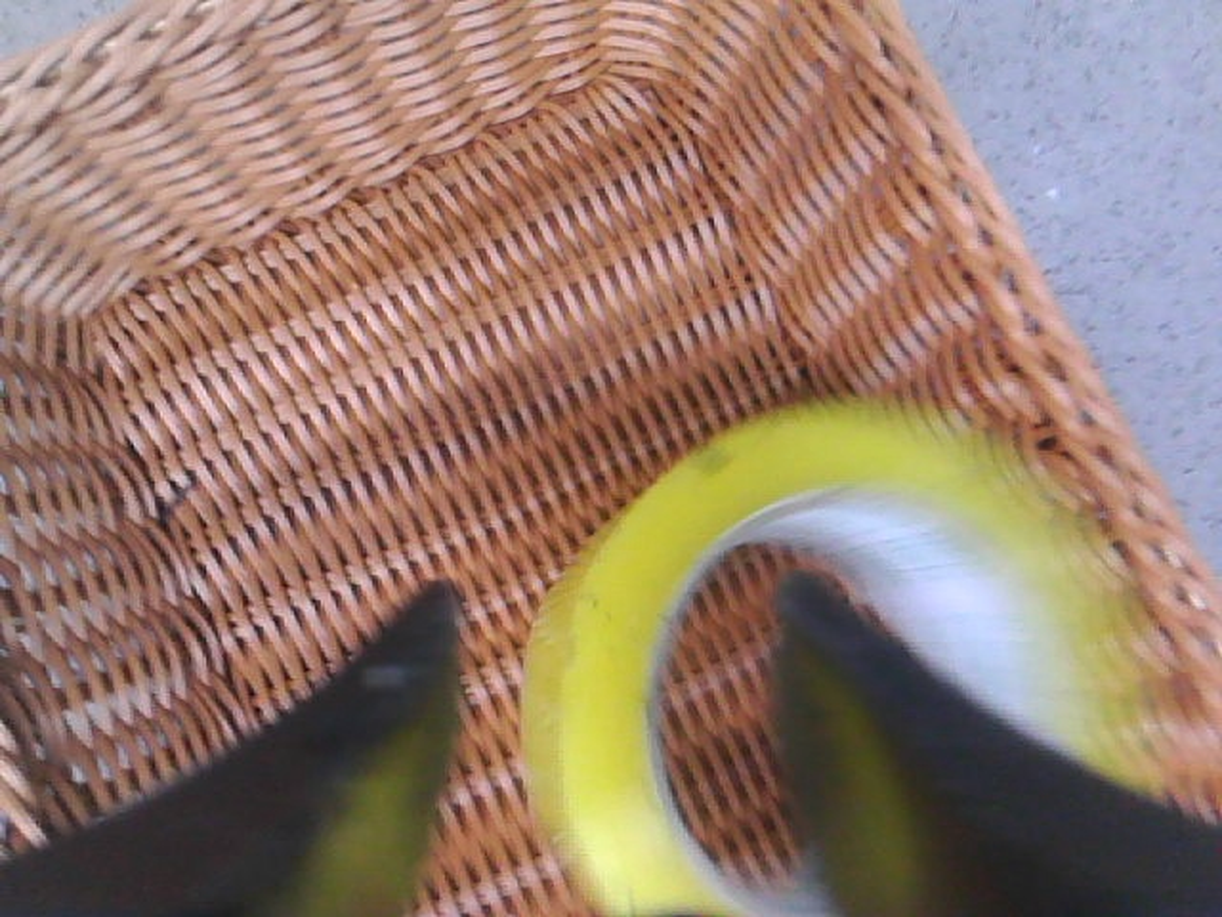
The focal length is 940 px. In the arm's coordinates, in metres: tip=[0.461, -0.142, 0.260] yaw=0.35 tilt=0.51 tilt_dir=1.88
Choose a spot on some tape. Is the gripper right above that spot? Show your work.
Tape: pixel (978, 572)
Spot straight below the gripper: (590, 641)
Gap right in the picture ≈ 0.086 m
Gap up in the picture ≈ 0.017 m
Picture right, in the arm's axes = (cos(yaw), sin(yaw)) = (cos(0.35), sin(0.35)) = (0.939, 0.343)
Picture up, in the arm's axes = (-sin(yaw), cos(yaw)) = (-0.343, 0.939)
Move = gap right × picture right + gap up × picture up = 0.086 × (0.939, 0.343) + 0.017 × (-0.343, 0.939) = (0.075, 0.045) m
Goal = tip + move = (0.461, -0.142) + (0.075, 0.045) = (0.536, -0.097) m
Length of the move = √(0.075² + 0.045²) = 0.087 m
Lined up (within 0.02 m)? 0.087 ≥ 0.02, so no
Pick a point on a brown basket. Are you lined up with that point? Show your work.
Brown basket: pixel (384, 285)
Spot straight below the gripper: (590, 641)
Gap right in the picture ≈ -0.055 m
Gap up in the picture ≈ 0.085 m
Picture right, in the arm's axes = (cos(yaw), sin(yaw)) = (cos(0.35), sin(0.35)) = (0.939, 0.343)
Picture up, in the arm's axes = (-sin(yaw), cos(yaw)) = (-0.343, 0.939)
Move = gap right × picture right + gap up × picture up = -0.055 × (0.939, 0.343) + 0.085 × (-0.343, 0.939) = (-0.081, 0.061) m
Goal = tip + move = (0.461, -0.142) + (-0.081, 0.061) = (0.380, -0.081) m
Length of the move = √((-0.081)² + 0.061²) = 0.101 m
Lined up (within 0.02 m)? 0.101 ≥ 0.02, so no
